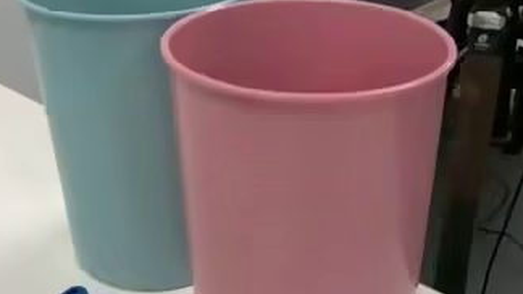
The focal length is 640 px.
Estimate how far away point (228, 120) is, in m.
0.300
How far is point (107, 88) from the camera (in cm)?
40.8
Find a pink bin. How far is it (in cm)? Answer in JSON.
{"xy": [307, 167], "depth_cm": 30.2}
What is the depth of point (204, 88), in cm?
30.0
